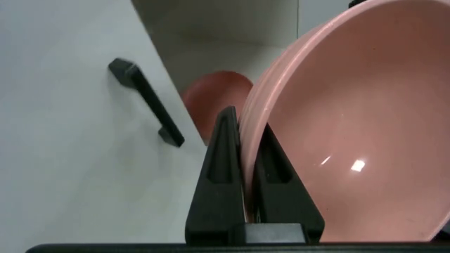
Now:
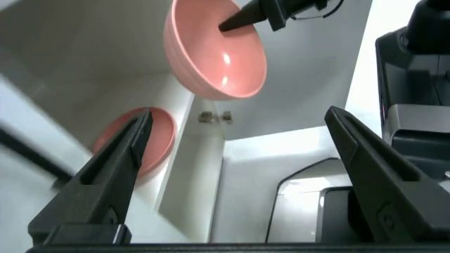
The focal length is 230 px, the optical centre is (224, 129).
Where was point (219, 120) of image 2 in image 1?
hidden
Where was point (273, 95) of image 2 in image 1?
hidden
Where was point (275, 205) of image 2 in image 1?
hidden
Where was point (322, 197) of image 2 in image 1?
hidden
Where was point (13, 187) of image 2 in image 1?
[136, 127]
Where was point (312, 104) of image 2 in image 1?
hidden
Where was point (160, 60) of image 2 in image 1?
[259, 34]
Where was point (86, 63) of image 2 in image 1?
[192, 20]
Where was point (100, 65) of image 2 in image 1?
[202, 25]
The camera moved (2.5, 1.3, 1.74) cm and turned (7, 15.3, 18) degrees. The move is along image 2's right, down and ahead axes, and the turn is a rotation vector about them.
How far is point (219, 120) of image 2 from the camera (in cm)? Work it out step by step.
In image 1: hidden, so can't triangulate
Depth ~ 72.5 cm
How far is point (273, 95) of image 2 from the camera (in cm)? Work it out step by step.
In image 1: hidden, so can't triangulate
Depth ~ 65.8 cm
